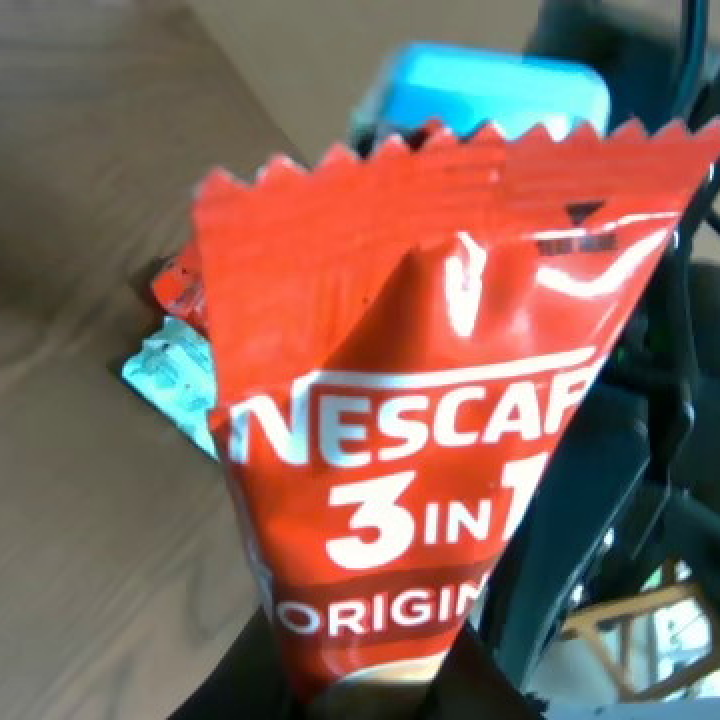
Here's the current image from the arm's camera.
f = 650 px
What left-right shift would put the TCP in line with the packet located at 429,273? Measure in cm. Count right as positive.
+0.7

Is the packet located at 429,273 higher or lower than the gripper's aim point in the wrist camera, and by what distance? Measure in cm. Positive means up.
+5.5

